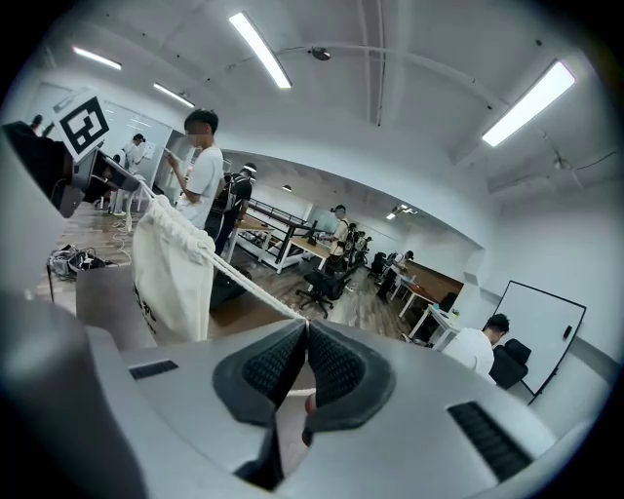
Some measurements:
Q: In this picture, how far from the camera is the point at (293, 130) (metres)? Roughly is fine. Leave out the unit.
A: 2.6
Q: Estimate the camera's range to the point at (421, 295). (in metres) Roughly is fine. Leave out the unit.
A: 2.9
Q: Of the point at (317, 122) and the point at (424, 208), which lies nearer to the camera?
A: point at (424, 208)
